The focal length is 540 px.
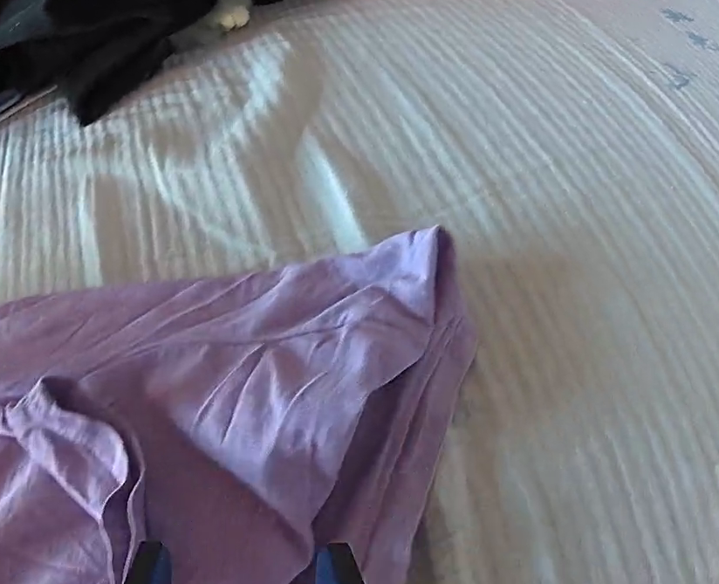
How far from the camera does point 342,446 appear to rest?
168mm

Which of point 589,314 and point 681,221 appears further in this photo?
point 681,221

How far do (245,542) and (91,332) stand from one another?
0.12 m

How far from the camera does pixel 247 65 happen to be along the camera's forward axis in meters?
0.34

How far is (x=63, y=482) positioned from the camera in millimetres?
177

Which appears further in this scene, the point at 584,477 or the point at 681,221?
the point at 681,221

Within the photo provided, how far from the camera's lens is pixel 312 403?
0.585 ft

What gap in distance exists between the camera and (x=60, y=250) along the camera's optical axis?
0.27 metres

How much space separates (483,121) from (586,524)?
0.21 metres

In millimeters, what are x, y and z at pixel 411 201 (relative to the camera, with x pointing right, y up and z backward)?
(25, 43, -254)

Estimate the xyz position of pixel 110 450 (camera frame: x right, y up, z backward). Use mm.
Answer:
(-89, -55, -172)

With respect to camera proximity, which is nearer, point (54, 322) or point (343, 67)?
point (54, 322)

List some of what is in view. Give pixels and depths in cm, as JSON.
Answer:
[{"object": "bed", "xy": [635, 349], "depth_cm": 20.4}]

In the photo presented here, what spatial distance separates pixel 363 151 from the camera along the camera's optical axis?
27.7cm

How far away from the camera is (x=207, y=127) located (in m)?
0.31

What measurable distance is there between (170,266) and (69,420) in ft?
0.32

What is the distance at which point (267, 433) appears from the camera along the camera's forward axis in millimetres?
173

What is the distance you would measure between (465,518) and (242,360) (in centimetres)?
10.0
